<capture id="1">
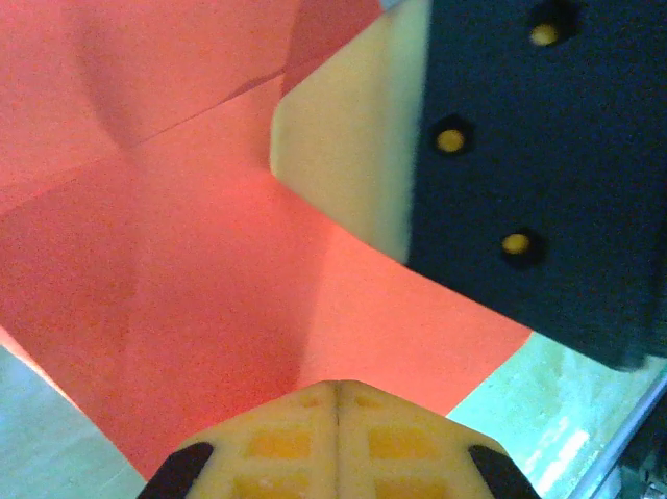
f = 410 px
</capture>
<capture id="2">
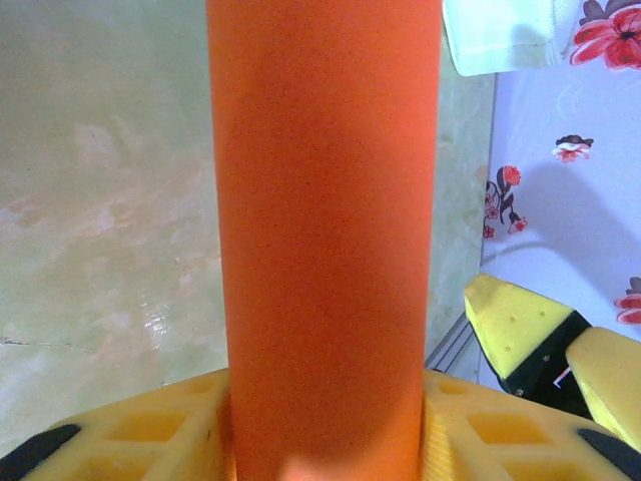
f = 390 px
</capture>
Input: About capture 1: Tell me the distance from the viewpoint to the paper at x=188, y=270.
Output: 8.1 cm.
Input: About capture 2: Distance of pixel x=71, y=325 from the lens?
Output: Roughly 13.9 cm from the viewpoint.
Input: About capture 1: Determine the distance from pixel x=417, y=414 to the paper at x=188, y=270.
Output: roughly 5.1 cm
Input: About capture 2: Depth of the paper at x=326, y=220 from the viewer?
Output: 5.4 cm.
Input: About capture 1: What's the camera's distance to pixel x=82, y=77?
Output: 6.6 cm.
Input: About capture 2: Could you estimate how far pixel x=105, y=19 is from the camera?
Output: Looks like 13.3 cm.
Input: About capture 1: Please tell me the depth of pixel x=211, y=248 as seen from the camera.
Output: It's roughly 8.3 cm from the lens.
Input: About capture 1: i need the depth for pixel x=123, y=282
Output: About 7.5 cm from the camera.
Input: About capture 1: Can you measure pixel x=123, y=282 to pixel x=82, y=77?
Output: That's roughly 3.5 cm.
